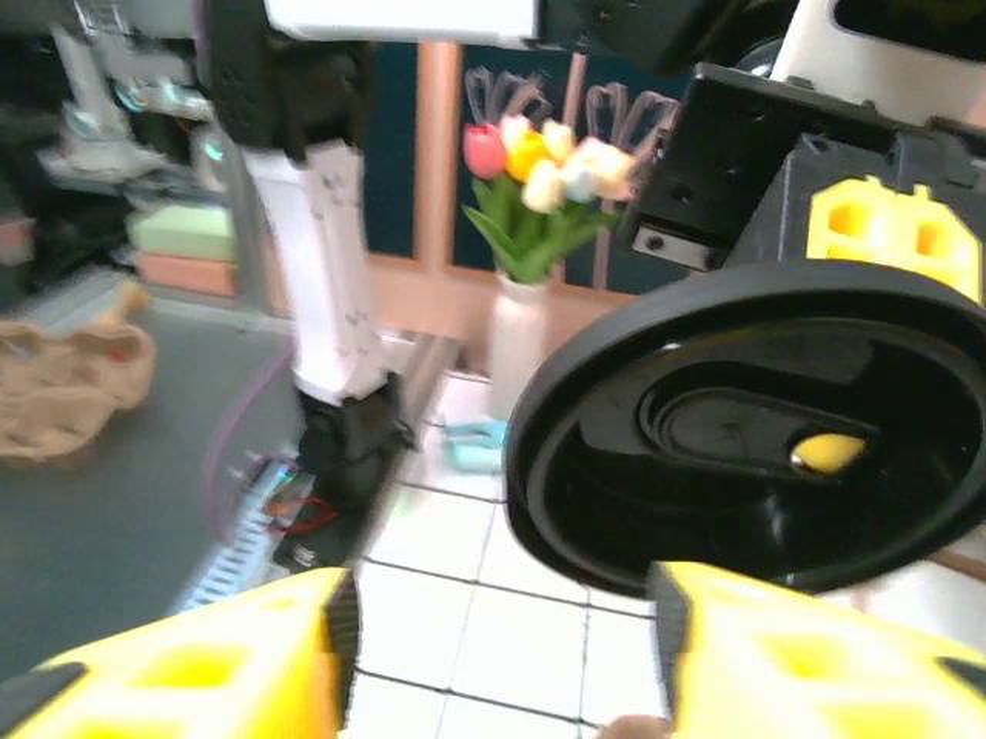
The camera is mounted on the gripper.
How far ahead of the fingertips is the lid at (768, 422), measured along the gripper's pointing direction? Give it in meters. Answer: Close to 0.030 meters.
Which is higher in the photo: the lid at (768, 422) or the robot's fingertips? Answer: The lid at (768, 422) is higher in the photo.
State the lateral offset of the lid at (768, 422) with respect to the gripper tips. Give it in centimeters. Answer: That's 5.0 centimeters right.
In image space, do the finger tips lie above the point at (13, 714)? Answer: Yes.
